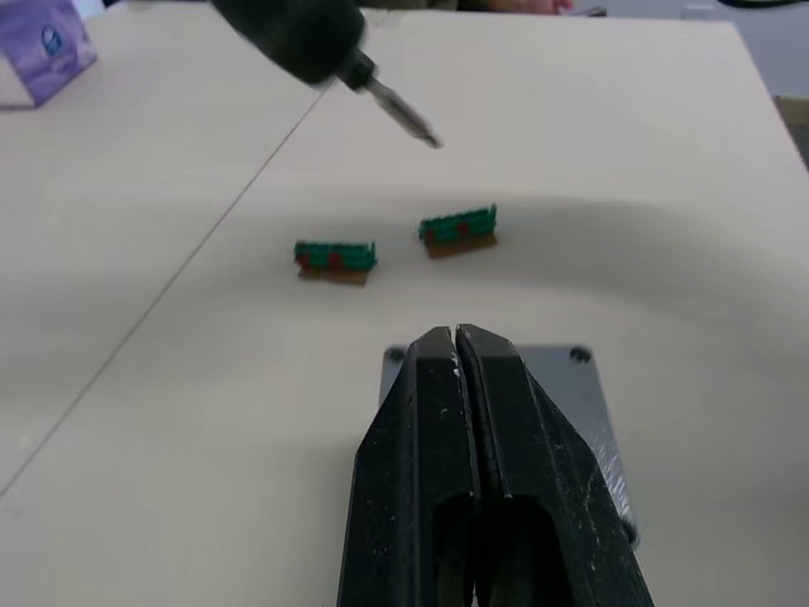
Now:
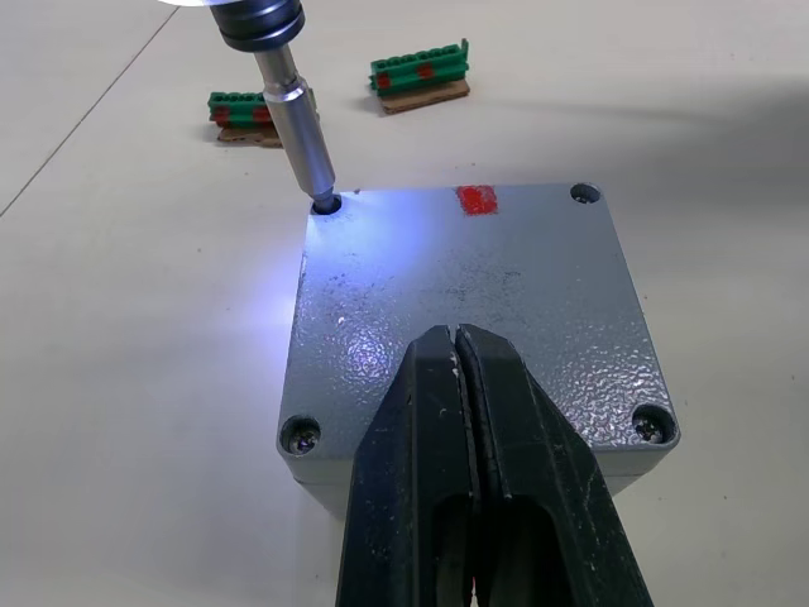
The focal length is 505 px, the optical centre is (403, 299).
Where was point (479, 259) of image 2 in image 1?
hidden
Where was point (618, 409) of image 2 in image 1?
hidden
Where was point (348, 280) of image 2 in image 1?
hidden
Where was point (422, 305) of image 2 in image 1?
hidden
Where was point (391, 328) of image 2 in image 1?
hidden
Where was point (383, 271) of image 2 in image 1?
hidden
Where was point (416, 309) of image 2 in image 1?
hidden
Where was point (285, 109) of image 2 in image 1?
moved
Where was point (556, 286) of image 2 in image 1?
hidden
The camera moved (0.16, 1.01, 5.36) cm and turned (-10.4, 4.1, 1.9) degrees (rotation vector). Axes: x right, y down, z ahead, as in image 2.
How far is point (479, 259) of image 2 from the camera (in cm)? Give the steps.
Match in image 1: hidden, so can't triangulate
Depth by eye ≈ 11.5 cm
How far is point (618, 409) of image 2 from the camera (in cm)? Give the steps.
Match in image 1: hidden, so can't triangulate
Depth by eye ≈ 9.1 cm
